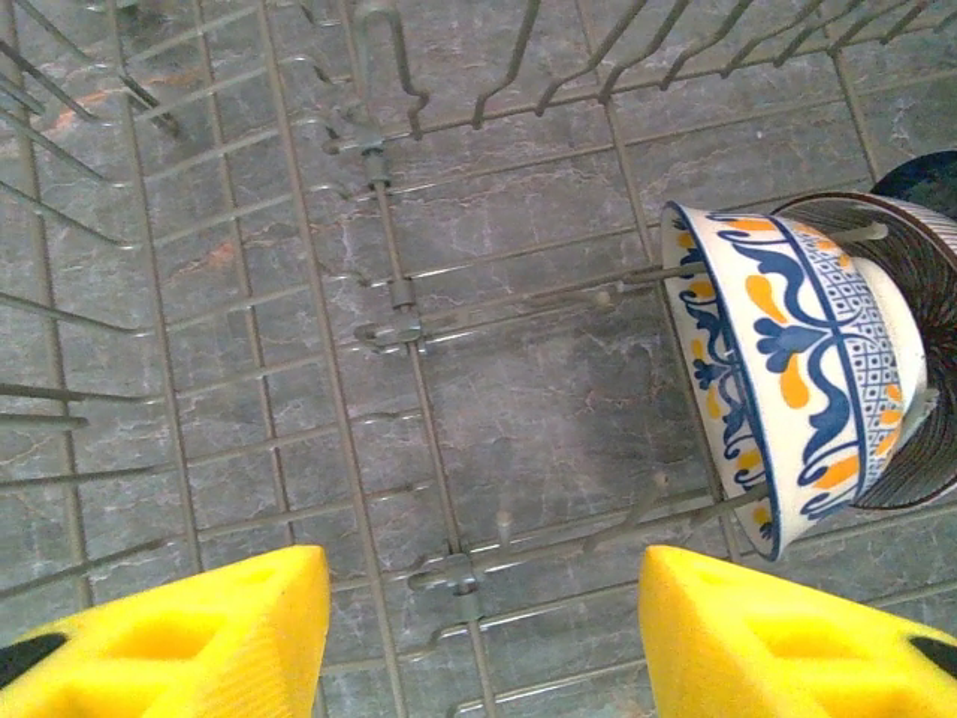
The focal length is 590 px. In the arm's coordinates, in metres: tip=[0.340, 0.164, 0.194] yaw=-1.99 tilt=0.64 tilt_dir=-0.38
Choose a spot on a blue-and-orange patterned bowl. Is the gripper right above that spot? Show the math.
Blue-and-orange patterned bowl: pixel (778, 374)
Where the gripper would land: (496, 502)
Error right in the image ~ 0.073 m
Error up in the image ~ 0.040 m
Image right, in the arm's axes = (cos(yaw), sin(yaw)) = (cos(-1.99), sin(-1.99)) = (-0.407, -0.913)
Image up, in the arm's axes = (-sin(yaw), cos(yaw)) = (0.913, -0.407)
Move = error right * image right + error up * image up = 0.073 * (-0.407, -0.913) + 0.040 * (0.913, -0.407) = (0.007, -0.083) m
New position = tip + move = (0.340, 0.164) + (0.007, -0.083) = (0.347, 0.081) m
Length of the move = sqrt(0.007**2 + (-0.083)**2) = 0.083 m
Lined up (within 0.02 m)? 0.083 >= 0.02, so no
